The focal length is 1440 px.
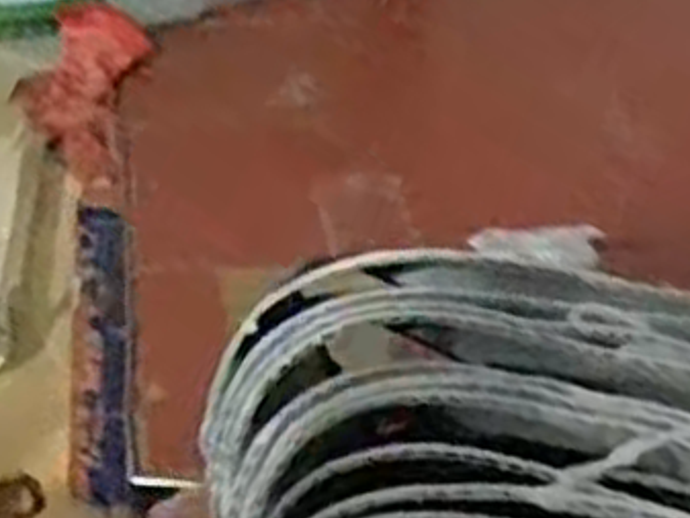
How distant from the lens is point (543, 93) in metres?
0.848

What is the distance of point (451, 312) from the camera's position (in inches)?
17.76

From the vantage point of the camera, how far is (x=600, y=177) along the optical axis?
0.781 metres

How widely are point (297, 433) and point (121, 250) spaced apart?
0.307 meters

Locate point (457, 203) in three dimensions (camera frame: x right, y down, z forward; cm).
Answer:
(5.9, -2.9, 76.1)

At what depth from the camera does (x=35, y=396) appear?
0.664 meters

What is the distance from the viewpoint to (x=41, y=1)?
0.899m

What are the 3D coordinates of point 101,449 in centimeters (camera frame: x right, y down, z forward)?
(-10.7, 8.3, 62.5)

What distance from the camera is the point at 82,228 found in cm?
78.4

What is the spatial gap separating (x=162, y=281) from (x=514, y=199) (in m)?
0.199

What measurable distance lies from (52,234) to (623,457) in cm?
46.1

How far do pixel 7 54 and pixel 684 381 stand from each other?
0.615 meters

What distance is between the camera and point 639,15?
37.47 inches

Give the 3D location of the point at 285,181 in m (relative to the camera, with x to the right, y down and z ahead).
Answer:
(-0.031, -0.040, 0.746)

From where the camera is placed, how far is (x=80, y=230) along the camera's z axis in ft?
2.570

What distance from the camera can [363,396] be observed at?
0.439 m
